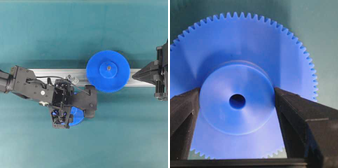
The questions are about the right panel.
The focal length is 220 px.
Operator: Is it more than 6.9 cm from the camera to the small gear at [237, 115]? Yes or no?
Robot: Yes.
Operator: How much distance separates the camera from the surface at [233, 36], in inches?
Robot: About 6.1 in.
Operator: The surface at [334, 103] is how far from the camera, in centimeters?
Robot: About 20.1 cm.
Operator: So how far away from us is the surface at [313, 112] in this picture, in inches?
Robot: About 4.2 in.
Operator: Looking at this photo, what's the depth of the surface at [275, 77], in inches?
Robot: About 6.5 in.
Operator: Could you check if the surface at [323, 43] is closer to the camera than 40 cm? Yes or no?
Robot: Yes.
